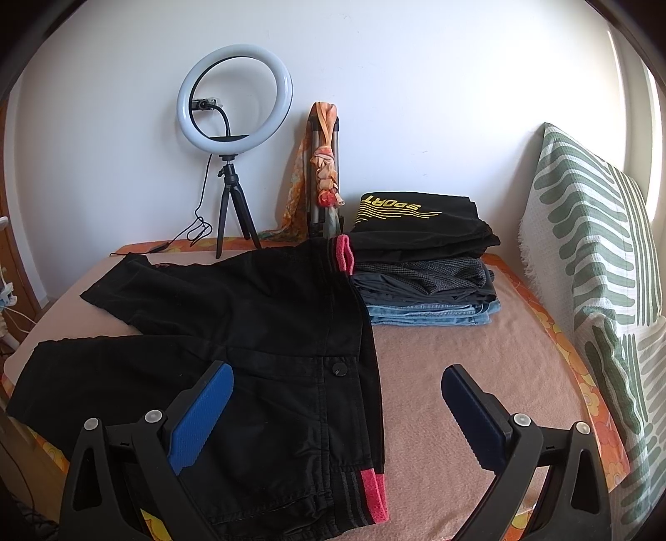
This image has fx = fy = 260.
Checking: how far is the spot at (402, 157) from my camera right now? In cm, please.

Approximately 52.7 cm

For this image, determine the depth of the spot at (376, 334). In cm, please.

Approximately 36.1 cm

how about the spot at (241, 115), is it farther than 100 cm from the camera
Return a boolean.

False

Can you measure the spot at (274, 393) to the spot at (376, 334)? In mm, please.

Approximately 169 mm

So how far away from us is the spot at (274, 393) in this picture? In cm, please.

Approximately 26.4 cm

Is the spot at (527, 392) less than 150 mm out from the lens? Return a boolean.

False

